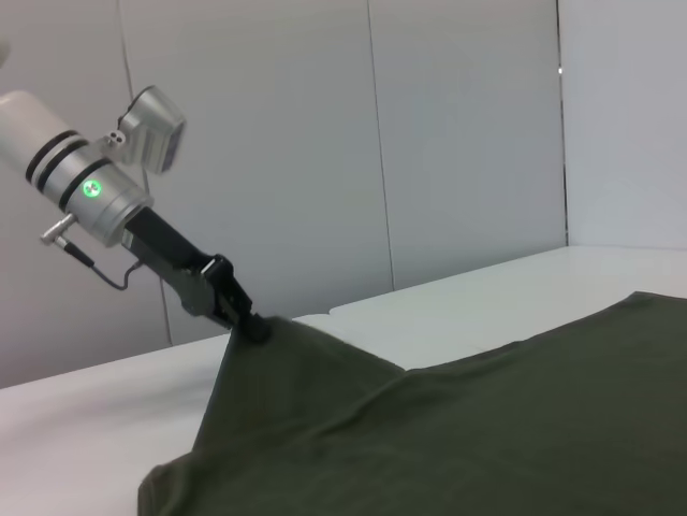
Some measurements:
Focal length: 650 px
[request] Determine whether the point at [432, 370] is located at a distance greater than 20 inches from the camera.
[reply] yes
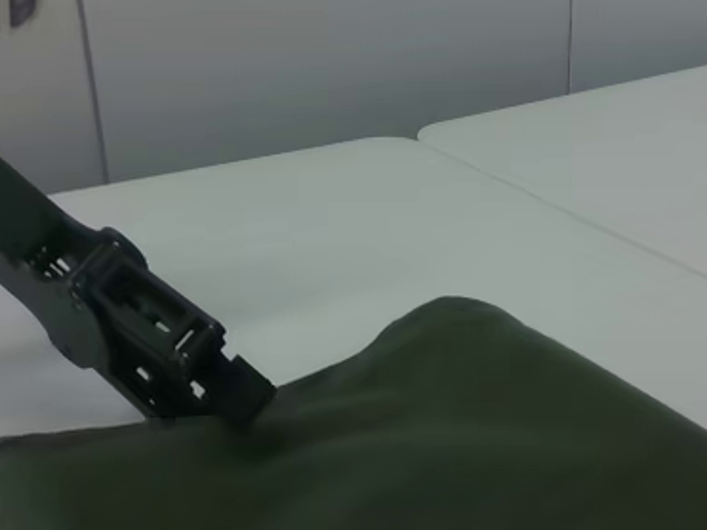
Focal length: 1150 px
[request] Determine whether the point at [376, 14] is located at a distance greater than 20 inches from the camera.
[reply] yes
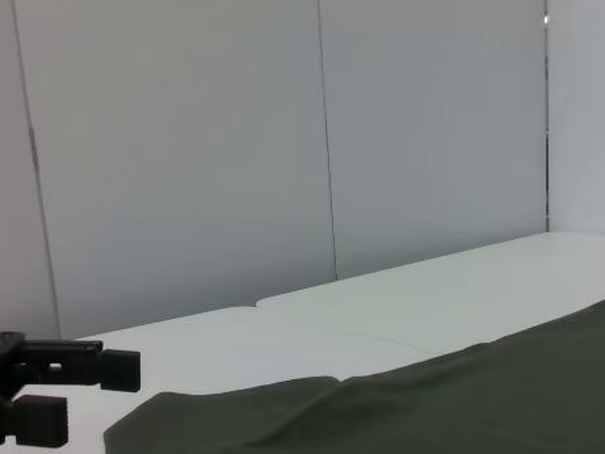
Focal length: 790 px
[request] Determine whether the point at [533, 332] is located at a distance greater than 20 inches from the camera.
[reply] yes
